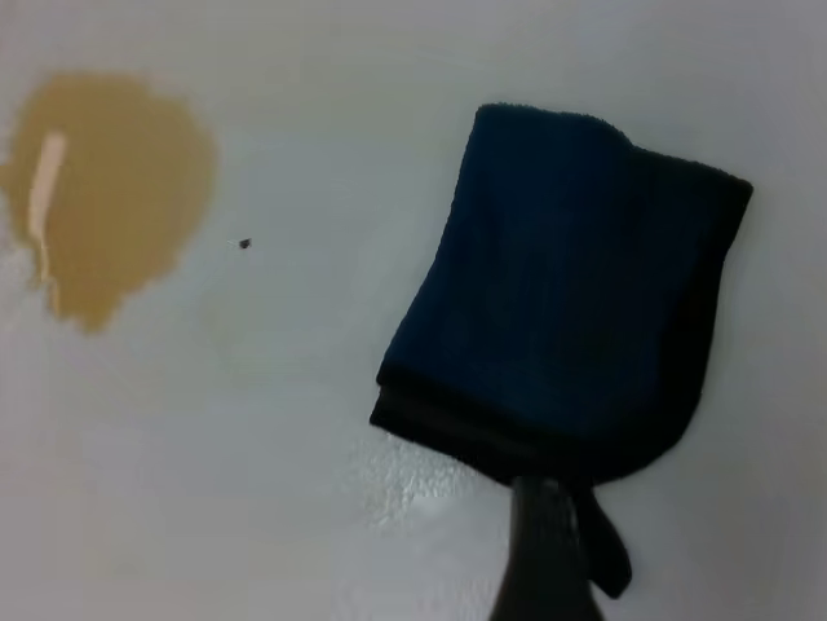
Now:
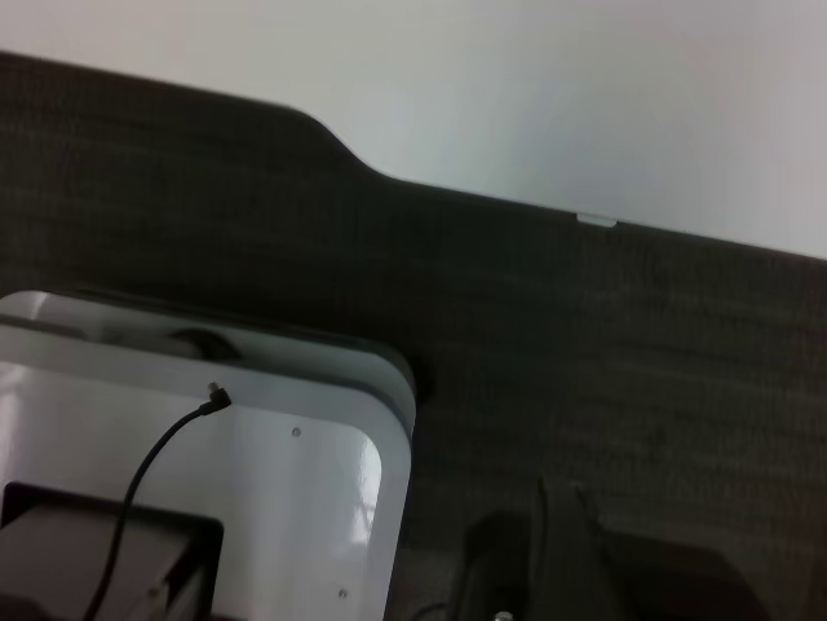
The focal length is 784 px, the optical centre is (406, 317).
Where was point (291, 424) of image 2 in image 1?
out of view
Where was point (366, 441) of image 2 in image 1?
out of view
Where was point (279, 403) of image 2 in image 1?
out of view
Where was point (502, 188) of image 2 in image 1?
out of view
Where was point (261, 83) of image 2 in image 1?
out of view
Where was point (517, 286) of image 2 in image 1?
out of view
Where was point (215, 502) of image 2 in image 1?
out of view
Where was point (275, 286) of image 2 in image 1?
out of view
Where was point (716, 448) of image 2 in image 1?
out of view
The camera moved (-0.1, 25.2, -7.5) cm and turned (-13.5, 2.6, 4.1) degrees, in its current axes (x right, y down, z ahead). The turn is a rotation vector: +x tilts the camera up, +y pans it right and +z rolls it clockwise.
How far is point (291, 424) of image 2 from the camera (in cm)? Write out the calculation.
Match in image 1: out of view, so can't triangulate
Depth ≈ 52.9 cm
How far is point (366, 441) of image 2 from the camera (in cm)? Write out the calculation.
Match in image 1: out of view, so can't triangulate
Depth ≈ 52.8 cm
